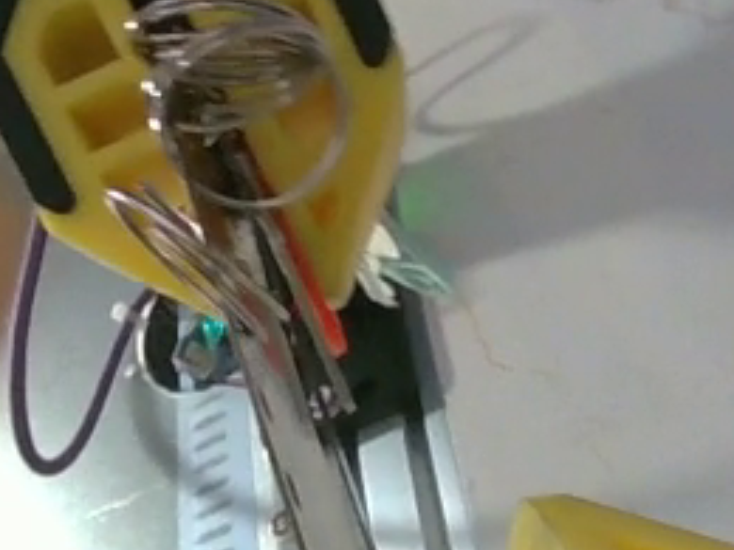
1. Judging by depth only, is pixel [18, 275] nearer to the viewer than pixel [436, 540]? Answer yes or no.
No
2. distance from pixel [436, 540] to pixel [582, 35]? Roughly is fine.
Estimated: 23 centimeters.
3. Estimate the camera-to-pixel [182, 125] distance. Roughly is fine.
That's 14 centimeters.
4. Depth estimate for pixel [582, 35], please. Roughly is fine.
Maybe 50 centimeters.
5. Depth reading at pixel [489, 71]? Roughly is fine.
52 centimeters, roughly.
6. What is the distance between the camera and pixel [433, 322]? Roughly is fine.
46 centimeters from the camera.
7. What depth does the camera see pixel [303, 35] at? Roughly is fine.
The depth is 13 centimeters.
